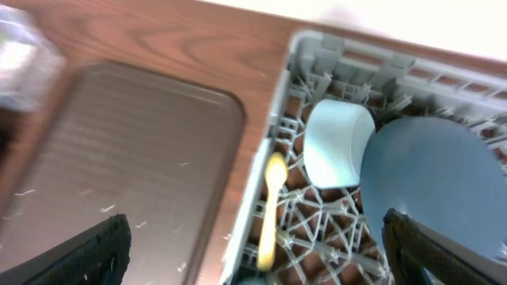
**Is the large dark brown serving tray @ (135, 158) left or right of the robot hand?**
Left, I think.

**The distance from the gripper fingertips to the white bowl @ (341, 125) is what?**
Approximately 23cm.

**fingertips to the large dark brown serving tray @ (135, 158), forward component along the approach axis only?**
About 28cm along the axis.

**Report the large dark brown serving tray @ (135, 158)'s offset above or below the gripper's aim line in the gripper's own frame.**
Go 12cm down.

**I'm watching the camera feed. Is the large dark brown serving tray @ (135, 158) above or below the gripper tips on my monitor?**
The large dark brown serving tray @ (135, 158) appears above the gripper tips in the image.

